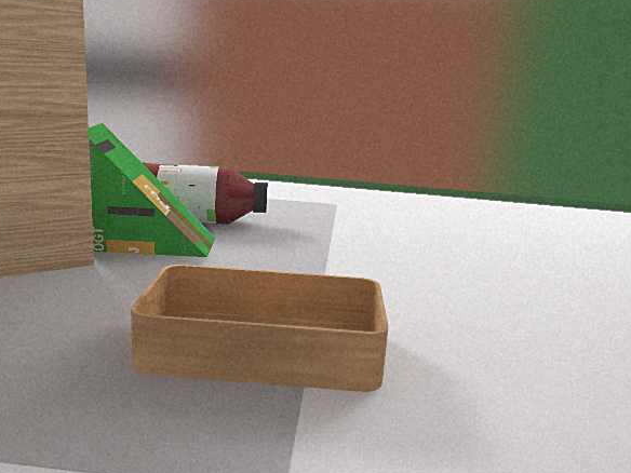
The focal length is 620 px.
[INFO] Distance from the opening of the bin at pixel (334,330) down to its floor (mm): 30
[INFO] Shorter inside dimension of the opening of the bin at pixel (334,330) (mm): 78
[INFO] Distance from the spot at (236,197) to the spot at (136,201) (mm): 114
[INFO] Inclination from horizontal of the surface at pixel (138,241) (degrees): 90
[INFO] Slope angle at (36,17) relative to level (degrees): 90
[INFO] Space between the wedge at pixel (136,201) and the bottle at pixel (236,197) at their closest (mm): 24
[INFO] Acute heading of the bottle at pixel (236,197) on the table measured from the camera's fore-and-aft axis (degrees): 86
